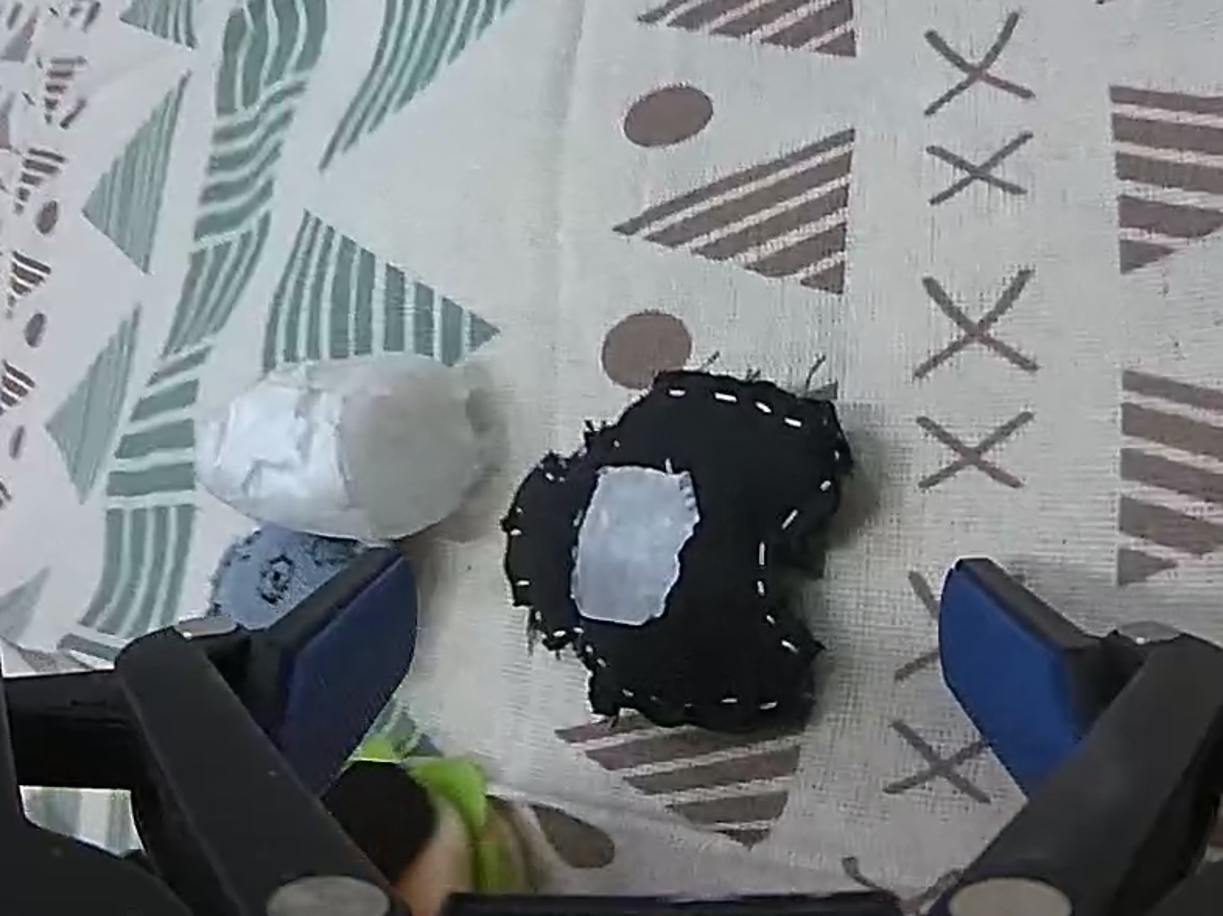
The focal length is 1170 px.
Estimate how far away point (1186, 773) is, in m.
0.070
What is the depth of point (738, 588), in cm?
16.3
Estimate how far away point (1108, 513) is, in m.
0.151
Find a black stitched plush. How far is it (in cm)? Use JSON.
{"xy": [730, 655], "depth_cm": 16.2}
